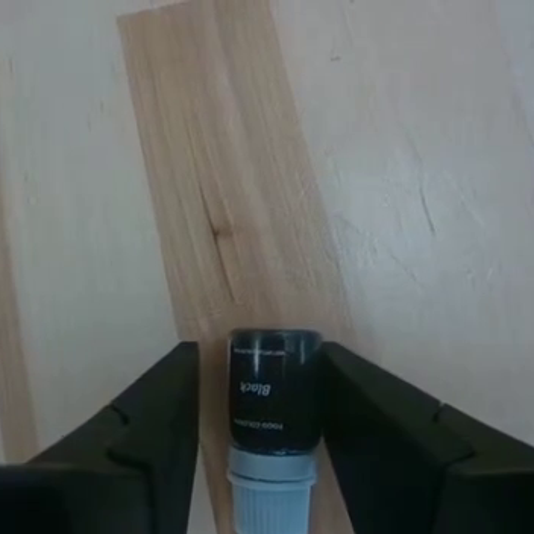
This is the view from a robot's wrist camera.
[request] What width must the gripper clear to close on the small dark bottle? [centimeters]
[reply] 1.6 cm
